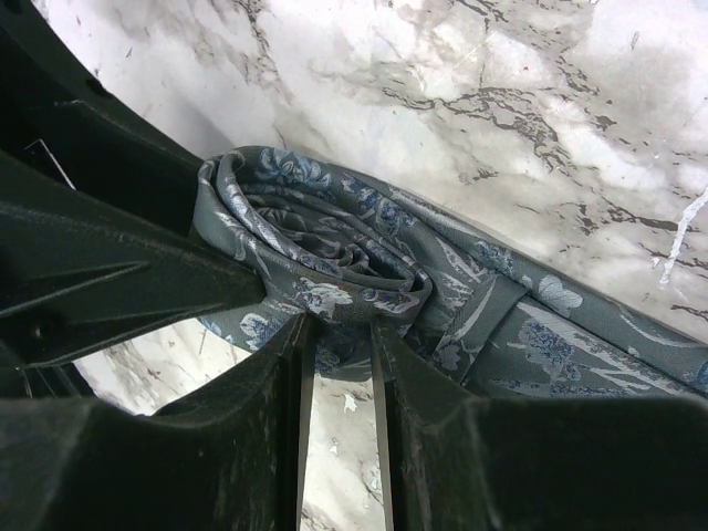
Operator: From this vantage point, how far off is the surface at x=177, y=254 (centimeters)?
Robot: 13.0 centimeters
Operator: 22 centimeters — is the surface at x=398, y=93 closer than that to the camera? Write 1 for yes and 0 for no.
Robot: 1
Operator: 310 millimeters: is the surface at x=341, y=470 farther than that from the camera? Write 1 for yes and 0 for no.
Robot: 0
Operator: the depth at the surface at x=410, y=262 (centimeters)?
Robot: 15.0 centimeters
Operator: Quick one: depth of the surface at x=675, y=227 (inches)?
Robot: 4.6 inches
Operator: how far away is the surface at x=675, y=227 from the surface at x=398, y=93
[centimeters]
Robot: 9.5 centimeters
